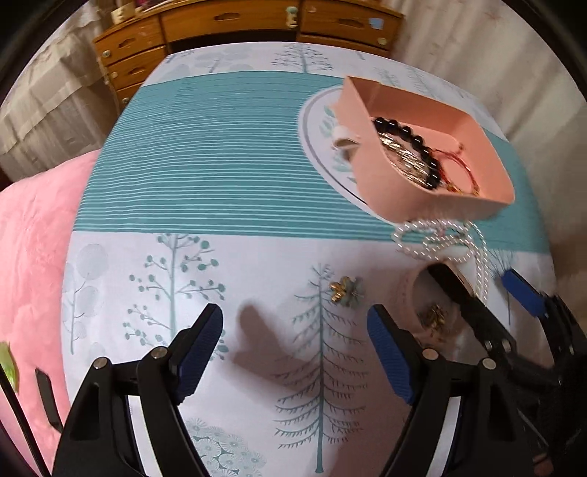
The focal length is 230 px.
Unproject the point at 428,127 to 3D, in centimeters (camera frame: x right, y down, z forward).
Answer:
(16.6, -14.8, 20.9)

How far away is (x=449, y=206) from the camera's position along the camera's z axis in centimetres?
14.2

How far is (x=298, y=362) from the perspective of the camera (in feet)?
0.434

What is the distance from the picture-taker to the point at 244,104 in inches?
7.86

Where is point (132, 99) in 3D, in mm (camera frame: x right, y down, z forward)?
(-221, -207, 203)

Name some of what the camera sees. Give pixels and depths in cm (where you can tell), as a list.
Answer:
- tree-print cloth [220,264]: 14.8 cm
- flower earring [345,292]: 14.8 cm
- pearl necklace [440,239]
- pink box [404,195]: 13.4 cm

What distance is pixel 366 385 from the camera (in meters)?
0.129

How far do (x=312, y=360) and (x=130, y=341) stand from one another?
0.133 m

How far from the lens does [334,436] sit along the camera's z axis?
0.380ft

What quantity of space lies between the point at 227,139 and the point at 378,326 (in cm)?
18.8

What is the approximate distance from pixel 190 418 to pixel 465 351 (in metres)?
0.224

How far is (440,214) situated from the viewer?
6.10 inches

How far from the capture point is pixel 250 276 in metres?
0.147

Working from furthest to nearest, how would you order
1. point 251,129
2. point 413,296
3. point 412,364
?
point 251,129 > point 413,296 > point 412,364

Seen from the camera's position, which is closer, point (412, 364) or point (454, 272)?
point (412, 364)

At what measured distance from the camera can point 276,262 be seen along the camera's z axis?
15.1cm

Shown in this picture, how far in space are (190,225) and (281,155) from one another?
94mm

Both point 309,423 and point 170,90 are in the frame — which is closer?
point 309,423
